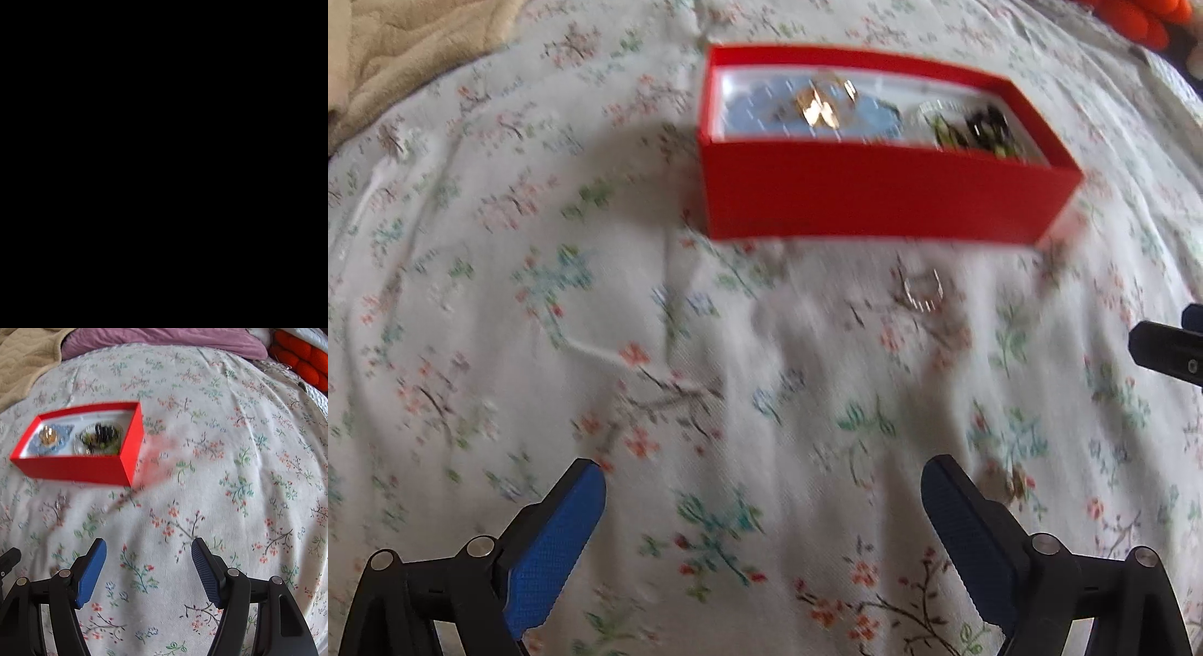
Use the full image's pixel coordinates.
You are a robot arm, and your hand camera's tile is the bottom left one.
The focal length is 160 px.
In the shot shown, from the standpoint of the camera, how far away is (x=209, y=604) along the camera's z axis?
124 mm

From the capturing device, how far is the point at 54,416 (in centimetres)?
18.7

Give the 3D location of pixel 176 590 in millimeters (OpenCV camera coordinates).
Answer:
(13, 93, 133)

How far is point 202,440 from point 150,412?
98 millimetres

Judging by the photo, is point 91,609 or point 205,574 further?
point 91,609

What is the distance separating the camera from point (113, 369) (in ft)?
0.916

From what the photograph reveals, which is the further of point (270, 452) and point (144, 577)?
point (270, 452)

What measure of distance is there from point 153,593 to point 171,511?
85 millimetres

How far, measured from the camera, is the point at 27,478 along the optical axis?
7.44 inches

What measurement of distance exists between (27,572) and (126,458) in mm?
195

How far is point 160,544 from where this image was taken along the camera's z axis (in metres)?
0.153

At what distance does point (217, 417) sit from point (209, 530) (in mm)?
180

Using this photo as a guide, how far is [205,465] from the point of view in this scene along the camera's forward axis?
0.621 feet

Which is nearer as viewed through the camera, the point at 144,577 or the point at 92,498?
the point at 144,577

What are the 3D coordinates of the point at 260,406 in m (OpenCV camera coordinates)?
(0.193, -0.168, 0.241)

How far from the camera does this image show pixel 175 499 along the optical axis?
0.170m

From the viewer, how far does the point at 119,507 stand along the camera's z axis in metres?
0.170
